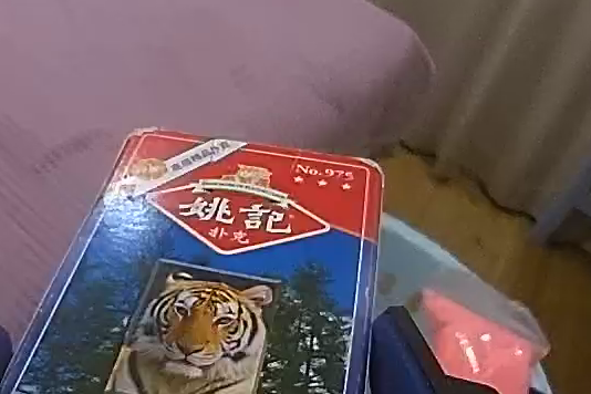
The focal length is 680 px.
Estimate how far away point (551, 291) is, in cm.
155.1
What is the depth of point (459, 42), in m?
1.635
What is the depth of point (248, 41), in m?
0.928
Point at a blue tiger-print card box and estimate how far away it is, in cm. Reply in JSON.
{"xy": [183, 389], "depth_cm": 10.5}
